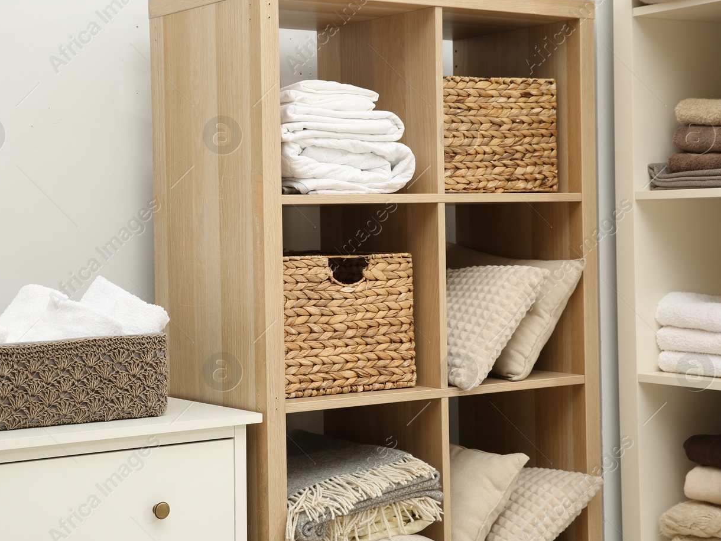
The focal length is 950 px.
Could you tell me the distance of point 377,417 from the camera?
2.04 meters

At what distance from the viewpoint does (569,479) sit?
78.0 inches

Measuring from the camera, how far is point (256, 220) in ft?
5.42

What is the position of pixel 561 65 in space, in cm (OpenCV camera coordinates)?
(43, -44, 204)

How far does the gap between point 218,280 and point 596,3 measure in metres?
1.01

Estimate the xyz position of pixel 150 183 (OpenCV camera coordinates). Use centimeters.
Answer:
(-46, -19, 205)

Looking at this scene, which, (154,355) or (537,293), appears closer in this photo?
(154,355)

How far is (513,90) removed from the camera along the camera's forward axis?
6.45 feet

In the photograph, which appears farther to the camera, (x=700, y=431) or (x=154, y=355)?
(x=700, y=431)

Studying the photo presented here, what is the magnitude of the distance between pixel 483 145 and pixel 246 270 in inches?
22.4

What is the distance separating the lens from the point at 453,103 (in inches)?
74.3

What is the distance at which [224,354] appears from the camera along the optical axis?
1.77 meters

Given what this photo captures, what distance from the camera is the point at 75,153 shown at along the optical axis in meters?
1.96

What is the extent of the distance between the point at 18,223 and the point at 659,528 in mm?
1464

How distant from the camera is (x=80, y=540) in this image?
1484 mm

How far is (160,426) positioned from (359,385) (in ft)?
1.33

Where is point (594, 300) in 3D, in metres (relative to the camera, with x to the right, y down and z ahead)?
(0.50, 0.06, 2.02)

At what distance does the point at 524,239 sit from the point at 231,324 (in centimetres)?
75

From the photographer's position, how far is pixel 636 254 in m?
1.96

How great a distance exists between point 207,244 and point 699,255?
1048mm
